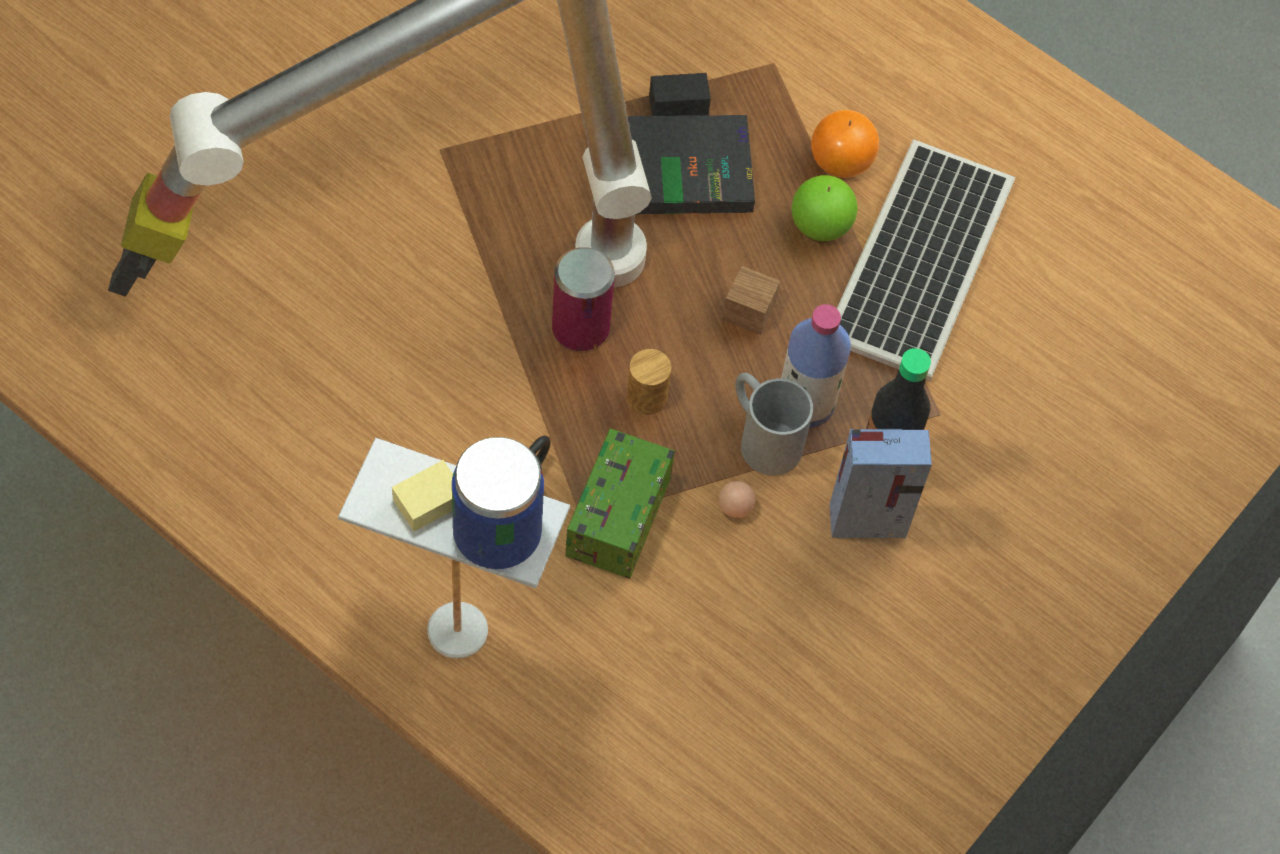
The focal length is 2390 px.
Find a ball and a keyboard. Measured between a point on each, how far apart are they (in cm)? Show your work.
Ball: pixel (737, 499), depth ≈ 257.6 cm
Keyboard: pixel (922, 255), depth ≈ 276.8 cm
Gap across the image ≈ 35.5 cm
Depth gap = 276.8 - 257.6 = 19.2 cm
Total distance = √(gap across the image² + depth gap²) = √(35.5² + 19.2²) = 40.4 cm
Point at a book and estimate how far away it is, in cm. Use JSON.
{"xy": [695, 163], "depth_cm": 280.0}
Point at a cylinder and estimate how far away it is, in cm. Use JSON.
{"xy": [648, 381], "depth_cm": 260.4}
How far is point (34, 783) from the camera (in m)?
3.369
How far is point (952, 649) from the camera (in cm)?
254.7
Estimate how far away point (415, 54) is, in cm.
228.6
